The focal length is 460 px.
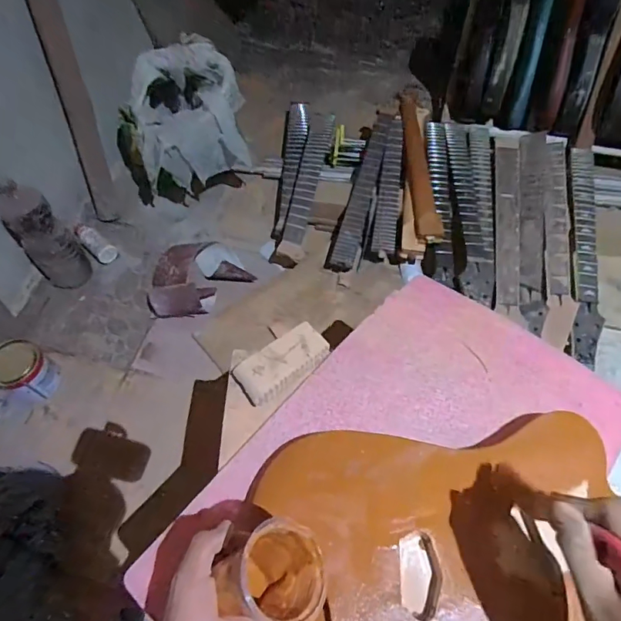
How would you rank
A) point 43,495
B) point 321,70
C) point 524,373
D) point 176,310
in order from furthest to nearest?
point 321,70 → point 176,310 → point 43,495 → point 524,373

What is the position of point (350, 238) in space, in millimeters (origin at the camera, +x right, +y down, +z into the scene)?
(102, -182, 1170)

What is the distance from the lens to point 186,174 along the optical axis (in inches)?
46.77

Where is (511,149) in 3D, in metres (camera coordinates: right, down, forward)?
(0.545, -0.438, 1.257)

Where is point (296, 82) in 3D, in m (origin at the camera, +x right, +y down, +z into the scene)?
(-0.048, -0.764, 1.547)

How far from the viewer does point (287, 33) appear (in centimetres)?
150.9

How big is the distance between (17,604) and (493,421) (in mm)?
883

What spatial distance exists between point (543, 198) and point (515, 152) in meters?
0.170

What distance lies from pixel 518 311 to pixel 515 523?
2.144 ft

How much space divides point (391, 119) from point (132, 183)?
762mm

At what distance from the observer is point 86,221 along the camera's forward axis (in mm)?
1219

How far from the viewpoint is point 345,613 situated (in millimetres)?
425

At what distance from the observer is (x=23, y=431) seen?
958mm

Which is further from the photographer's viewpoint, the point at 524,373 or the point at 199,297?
the point at 199,297

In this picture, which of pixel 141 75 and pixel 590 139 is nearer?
pixel 141 75

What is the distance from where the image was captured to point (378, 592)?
0.434 metres

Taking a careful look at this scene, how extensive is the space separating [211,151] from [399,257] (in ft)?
1.769

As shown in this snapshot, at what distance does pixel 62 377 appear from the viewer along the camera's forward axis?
1020 millimetres

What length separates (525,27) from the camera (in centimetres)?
113.9

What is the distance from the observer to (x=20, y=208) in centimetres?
102.3

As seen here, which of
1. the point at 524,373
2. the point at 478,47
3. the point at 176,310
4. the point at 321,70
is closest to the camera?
the point at 524,373

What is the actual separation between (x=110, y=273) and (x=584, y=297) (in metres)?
1.138

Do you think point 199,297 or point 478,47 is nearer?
point 199,297
